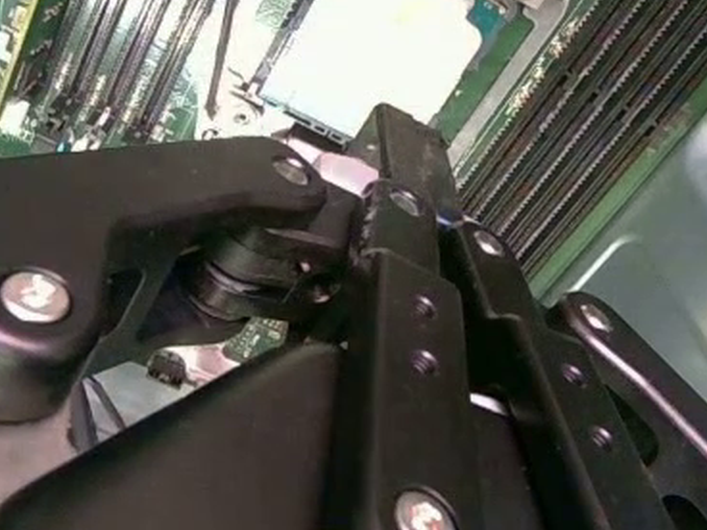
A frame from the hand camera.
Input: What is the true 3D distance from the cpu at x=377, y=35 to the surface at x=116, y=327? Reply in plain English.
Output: Measured point to point, the cpu at x=377, y=35 and the surface at x=116, y=327 are 12.5 centimeters apart.
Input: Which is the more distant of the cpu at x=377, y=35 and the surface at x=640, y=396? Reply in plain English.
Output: Out of the cpu at x=377, y=35 and the surface at x=640, y=396, the one further from the camera is the cpu at x=377, y=35.
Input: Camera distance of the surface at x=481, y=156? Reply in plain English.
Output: Judging by eye, the surface at x=481, y=156 is 22.4 centimeters from the camera.
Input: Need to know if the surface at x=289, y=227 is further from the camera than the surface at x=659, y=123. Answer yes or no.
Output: No.
